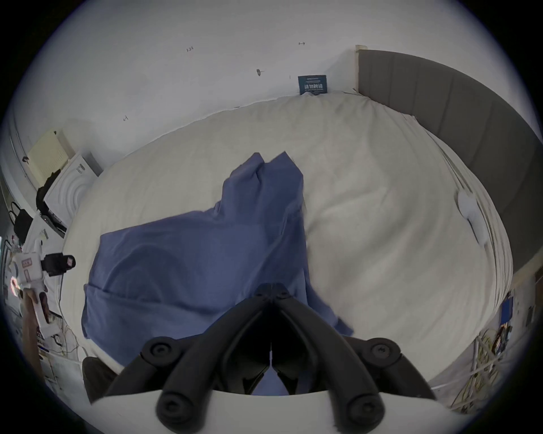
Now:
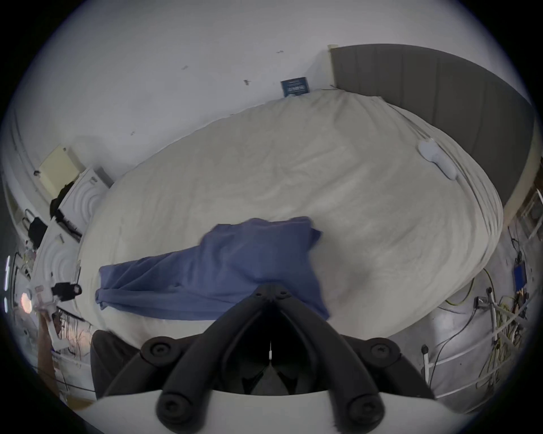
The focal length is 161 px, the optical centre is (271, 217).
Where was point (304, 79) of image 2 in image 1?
[324, 77]
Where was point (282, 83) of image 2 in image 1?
[300, 78]
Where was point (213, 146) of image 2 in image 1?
[212, 149]
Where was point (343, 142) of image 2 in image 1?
[383, 178]
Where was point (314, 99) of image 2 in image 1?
[336, 104]
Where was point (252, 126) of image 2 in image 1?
[262, 128]
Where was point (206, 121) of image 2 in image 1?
[207, 112]
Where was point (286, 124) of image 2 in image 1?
[308, 134]
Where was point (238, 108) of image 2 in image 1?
[245, 100]
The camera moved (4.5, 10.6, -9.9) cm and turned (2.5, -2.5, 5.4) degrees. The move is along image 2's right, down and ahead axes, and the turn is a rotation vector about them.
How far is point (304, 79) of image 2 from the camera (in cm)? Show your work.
Same point in image 1: (324, 77)
Lens distortion: too large to triangulate
Depth by eye ≈ 82.8 cm
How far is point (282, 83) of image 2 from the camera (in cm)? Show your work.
Same point in image 1: (300, 78)
Lens distortion: too large to triangulate
Depth by eye ≈ 84.7 cm
